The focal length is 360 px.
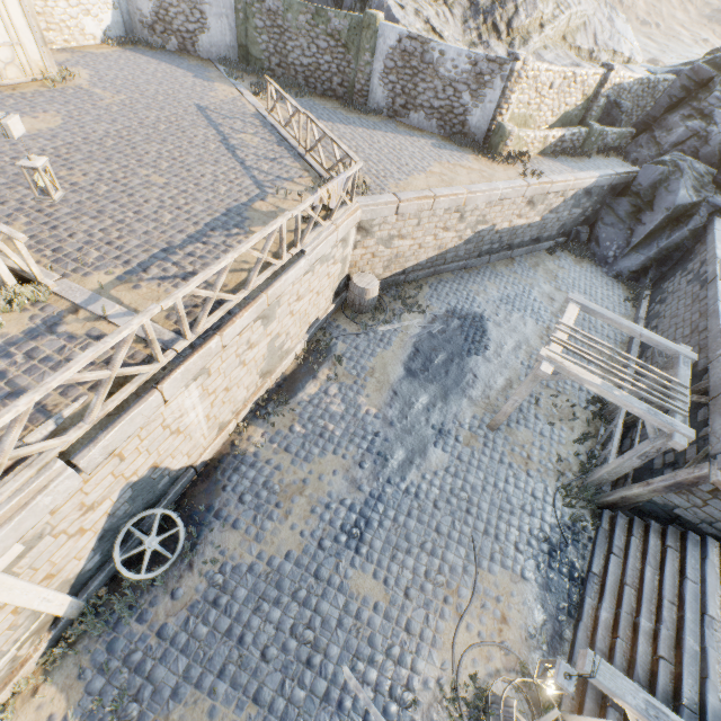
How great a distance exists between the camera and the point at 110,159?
395 inches

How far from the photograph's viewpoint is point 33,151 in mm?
9633

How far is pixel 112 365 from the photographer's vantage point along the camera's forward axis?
4934 mm

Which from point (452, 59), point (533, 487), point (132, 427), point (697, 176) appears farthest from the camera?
point (697, 176)

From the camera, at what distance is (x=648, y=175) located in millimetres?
15969

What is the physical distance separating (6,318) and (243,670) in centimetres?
722

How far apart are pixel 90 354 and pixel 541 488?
9.94 m

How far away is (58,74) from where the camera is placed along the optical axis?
42.0 feet

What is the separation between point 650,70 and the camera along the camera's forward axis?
20.7 metres

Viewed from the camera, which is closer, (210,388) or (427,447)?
(210,388)

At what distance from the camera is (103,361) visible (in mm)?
5844

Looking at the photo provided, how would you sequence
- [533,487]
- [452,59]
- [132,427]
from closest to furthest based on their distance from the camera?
1. [132,427]
2. [533,487]
3. [452,59]

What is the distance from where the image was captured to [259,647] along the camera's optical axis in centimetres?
640

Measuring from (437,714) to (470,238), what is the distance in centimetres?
1389

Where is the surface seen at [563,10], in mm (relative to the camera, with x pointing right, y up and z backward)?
(11255, 19361, -19953)

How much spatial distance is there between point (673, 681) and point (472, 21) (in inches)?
1006

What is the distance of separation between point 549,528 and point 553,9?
26.6 metres

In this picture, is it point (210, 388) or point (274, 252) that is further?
point (274, 252)

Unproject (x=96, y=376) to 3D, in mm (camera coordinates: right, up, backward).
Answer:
(-3464, -214, -4727)

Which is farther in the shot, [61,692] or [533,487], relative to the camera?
[533,487]

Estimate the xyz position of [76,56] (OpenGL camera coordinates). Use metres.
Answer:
(-11.80, 12.59, -14.95)

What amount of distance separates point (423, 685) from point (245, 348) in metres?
7.20

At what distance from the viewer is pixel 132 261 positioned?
747 cm
